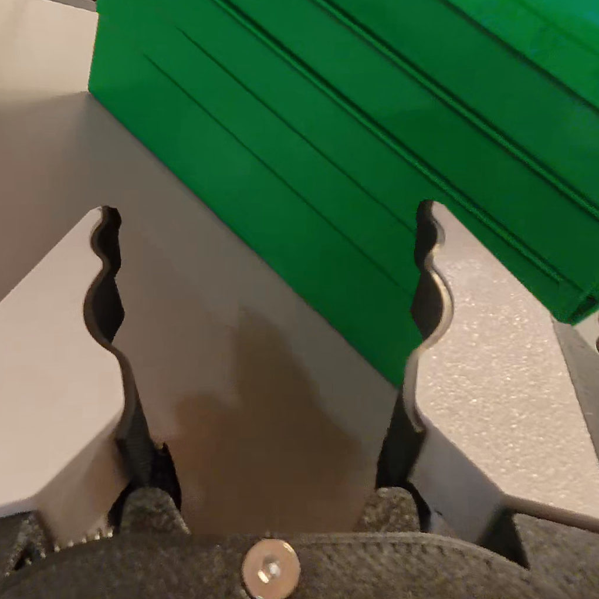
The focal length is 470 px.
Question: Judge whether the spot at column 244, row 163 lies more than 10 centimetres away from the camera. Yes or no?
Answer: yes

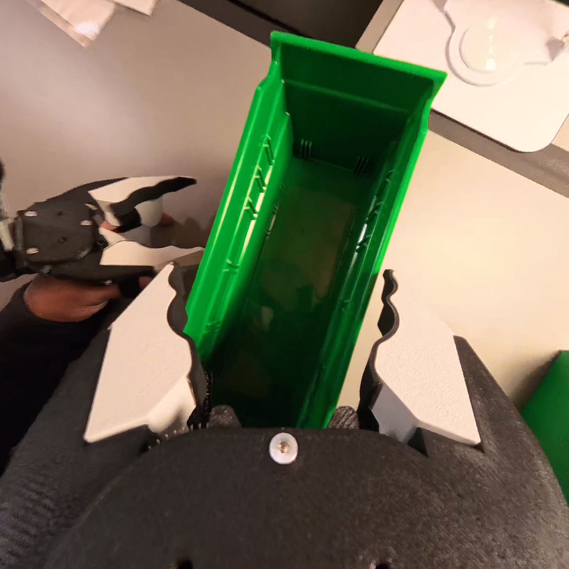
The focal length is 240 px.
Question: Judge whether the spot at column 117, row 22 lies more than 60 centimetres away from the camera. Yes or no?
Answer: no

